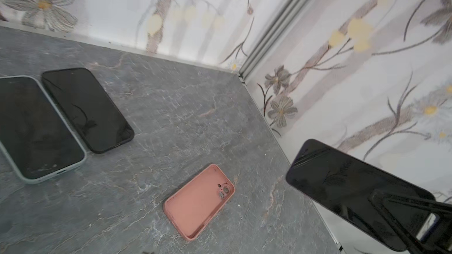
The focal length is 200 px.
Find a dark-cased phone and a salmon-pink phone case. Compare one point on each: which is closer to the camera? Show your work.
Dark-cased phone: pixel (85, 102), depth ≈ 31.7 cm
Salmon-pink phone case: pixel (197, 202), depth ≈ 35.5 cm
Depths: 31.7 < 35.5
Answer: dark-cased phone
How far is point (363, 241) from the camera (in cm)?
58.1
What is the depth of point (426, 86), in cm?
45.3
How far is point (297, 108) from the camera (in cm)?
66.5
